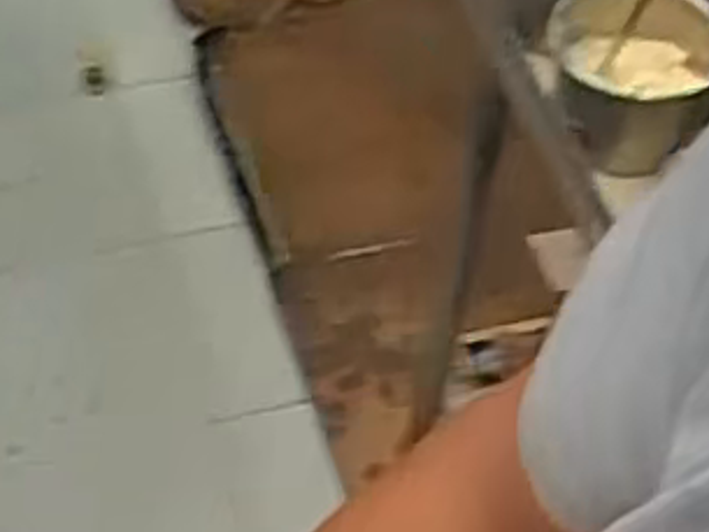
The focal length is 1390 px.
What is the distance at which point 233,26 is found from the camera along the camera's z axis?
2.161m

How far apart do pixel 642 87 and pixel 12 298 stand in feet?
3.255

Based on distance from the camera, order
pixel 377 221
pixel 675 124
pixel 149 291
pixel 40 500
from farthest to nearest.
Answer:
1. pixel 377 221
2. pixel 149 291
3. pixel 40 500
4. pixel 675 124

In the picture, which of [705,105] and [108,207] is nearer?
[705,105]

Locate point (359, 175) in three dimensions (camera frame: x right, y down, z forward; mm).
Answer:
(7, -136, 2095)

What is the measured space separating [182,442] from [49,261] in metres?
0.311

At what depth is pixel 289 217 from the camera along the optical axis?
201.9cm

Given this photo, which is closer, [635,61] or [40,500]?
[635,61]

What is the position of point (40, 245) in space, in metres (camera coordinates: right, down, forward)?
(-0.415, -0.028, 1.836)

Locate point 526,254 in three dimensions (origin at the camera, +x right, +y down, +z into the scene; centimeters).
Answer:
(23.7, -1.6, 191.4)

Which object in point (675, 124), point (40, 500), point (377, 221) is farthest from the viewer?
point (377, 221)

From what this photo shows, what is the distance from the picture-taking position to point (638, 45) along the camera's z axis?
1.017 metres

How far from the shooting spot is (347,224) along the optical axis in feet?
6.690

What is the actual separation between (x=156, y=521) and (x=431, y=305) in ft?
1.536

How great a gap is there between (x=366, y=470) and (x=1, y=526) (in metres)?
0.437

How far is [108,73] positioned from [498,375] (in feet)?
2.511

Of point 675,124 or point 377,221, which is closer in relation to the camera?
point 675,124

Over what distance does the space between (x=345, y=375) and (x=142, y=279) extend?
0.995 ft

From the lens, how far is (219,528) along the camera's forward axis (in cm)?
174.5

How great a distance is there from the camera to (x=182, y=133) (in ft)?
6.574

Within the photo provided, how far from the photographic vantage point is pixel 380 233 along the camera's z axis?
82.11 inches

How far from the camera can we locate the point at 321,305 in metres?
1.842

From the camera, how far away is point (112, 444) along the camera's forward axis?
1.682 metres
